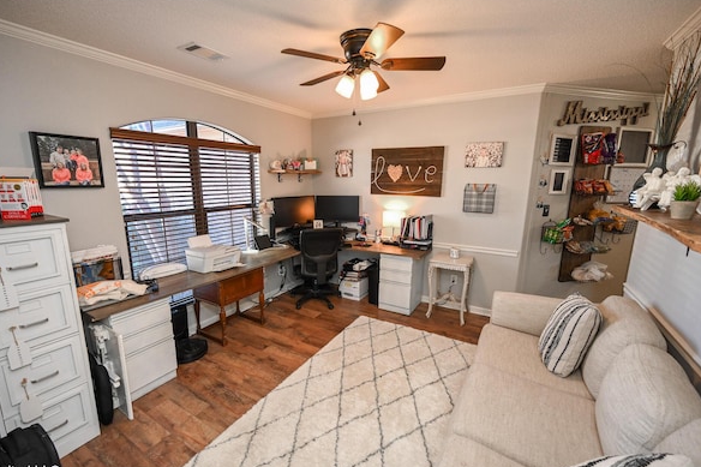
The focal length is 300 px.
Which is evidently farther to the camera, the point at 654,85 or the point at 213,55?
the point at 654,85

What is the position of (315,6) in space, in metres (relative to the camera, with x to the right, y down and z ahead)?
(-0.19, -1.20, 1.60)

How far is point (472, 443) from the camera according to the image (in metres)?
1.29

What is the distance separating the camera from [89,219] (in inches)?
84.4

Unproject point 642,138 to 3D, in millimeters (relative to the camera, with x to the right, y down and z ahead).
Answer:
(3035, -984, 3269)

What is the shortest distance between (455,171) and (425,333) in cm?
187

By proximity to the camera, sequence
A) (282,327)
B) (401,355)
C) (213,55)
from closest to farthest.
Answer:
1. (213,55)
2. (401,355)
3. (282,327)

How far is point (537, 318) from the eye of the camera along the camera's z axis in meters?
2.21

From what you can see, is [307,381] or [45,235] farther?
[307,381]

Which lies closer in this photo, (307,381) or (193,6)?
(193,6)

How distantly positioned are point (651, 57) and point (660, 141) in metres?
1.11

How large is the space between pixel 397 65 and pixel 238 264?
2.19 metres

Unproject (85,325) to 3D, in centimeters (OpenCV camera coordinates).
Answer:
(-183, 64, 197)

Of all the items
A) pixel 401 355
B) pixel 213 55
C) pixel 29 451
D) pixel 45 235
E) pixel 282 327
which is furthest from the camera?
pixel 282 327

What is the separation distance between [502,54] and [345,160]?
2256 millimetres

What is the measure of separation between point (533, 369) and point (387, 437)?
978 millimetres

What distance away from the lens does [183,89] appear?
268cm

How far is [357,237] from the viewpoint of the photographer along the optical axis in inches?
162

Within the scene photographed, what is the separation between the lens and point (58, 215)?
1.99m

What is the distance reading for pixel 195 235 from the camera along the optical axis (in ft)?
9.75

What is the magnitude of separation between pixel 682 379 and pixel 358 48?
2181mm

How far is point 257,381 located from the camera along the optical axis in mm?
2331

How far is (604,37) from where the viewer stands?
79.1 inches
